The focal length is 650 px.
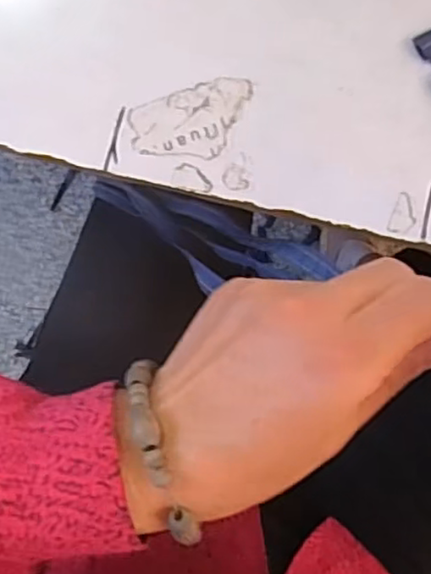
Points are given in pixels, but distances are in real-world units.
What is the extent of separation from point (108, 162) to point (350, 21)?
5.04 inches

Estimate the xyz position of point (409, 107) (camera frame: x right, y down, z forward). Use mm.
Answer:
(88, -81, 290)

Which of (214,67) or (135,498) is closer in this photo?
(135,498)

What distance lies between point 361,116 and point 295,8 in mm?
58

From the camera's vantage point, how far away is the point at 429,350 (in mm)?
242

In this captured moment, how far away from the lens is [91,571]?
15.93 inches

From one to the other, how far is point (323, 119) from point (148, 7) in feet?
0.315

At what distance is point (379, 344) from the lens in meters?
0.218

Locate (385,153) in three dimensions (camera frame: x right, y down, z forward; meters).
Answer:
(0.077, -0.061, 0.292)

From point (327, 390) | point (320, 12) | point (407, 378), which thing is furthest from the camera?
point (320, 12)

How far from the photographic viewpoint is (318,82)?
0.291m

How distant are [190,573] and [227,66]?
0.295m

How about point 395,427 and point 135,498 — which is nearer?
point 135,498

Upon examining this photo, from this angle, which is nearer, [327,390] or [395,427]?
[327,390]

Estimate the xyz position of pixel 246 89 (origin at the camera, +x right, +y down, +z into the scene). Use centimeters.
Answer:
(1.4, -9.0, 29.1)

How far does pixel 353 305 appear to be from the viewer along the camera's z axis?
0.750ft

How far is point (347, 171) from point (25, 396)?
0.168 m

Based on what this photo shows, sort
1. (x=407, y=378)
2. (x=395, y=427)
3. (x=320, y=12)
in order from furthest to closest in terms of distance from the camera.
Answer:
(x=395, y=427) → (x=320, y=12) → (x=407, y=378)

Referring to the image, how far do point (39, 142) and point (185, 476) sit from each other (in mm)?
160

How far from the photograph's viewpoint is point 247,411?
22.4 cm

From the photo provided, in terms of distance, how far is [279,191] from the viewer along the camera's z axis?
294mm

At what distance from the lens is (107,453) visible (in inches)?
9.08

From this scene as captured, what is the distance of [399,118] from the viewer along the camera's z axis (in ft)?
0.953
